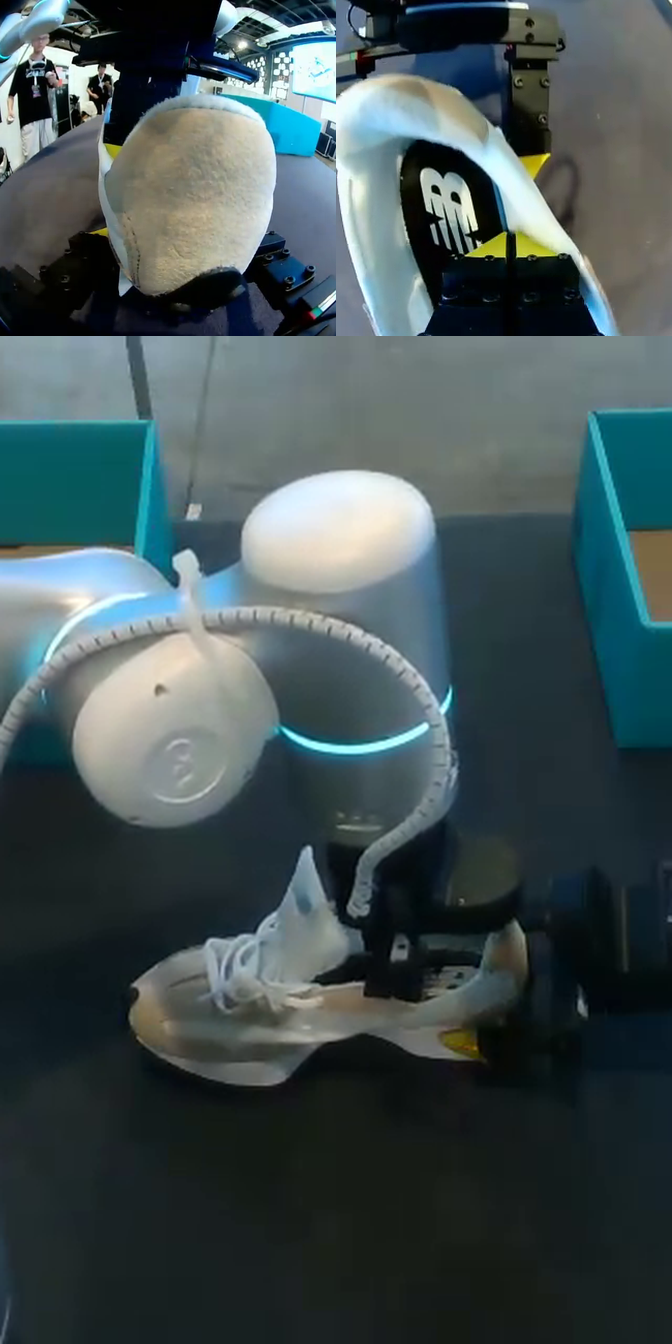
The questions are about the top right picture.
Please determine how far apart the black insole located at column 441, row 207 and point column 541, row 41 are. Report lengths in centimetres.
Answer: 9.9 centimetres.
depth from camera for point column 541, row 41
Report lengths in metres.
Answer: 0.088 metres.
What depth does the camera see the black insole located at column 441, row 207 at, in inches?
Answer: 4.6 inches.
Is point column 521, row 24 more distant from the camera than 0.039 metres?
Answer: Yes.
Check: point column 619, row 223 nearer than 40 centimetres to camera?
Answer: Yes.
